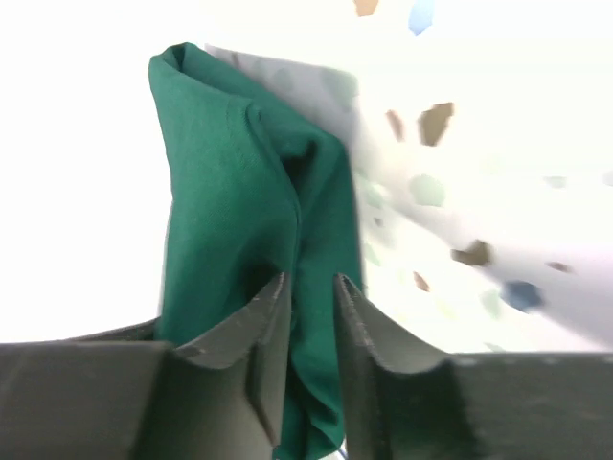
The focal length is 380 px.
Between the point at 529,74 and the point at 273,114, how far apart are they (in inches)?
4.44

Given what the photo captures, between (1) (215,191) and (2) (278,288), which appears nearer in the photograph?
(2) (278,288)

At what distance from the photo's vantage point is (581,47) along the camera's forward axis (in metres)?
0.09

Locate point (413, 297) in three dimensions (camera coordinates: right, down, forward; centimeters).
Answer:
(4.9, 3.1, 18.7)

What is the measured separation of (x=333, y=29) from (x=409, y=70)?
4.3cm

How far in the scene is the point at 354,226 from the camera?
199 mm

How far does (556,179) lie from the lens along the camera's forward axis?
103 mm

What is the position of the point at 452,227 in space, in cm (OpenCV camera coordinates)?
(5.3, -0.3, 14.4)

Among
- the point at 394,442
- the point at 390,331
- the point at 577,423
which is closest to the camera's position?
the point at 577,423

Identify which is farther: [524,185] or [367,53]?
[367,53]

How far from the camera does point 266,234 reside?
0.567 feet

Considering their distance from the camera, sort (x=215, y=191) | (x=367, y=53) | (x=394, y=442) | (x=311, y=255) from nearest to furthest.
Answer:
(x=394, y=442)
(x=367, y=53)
(x=215, y=191)
(x=311, y=255)

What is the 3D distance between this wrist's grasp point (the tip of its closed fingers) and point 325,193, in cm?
5.6

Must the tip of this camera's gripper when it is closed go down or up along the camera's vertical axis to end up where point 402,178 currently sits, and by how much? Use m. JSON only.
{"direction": "up", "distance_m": 0.042}

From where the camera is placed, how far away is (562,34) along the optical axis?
8.8 cm

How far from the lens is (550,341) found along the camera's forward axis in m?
0.13

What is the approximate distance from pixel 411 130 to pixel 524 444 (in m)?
0.13

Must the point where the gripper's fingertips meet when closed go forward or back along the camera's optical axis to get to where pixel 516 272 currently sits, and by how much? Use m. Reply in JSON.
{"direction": "back", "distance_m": 0.021}

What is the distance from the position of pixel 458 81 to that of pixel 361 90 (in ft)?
0.15

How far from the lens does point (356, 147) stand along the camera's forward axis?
6.80 inches

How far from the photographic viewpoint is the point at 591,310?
0.11 m

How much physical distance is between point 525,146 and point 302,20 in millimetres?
112

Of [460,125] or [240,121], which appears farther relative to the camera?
[240,121]

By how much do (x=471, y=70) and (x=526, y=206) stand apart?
0.04 metres

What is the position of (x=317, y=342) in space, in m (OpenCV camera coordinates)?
(0.002, 0.065, 0.229)

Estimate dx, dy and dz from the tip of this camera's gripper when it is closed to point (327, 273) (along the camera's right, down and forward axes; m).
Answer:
(0.008, 0.003, 0.056)

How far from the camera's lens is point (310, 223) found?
0.19m
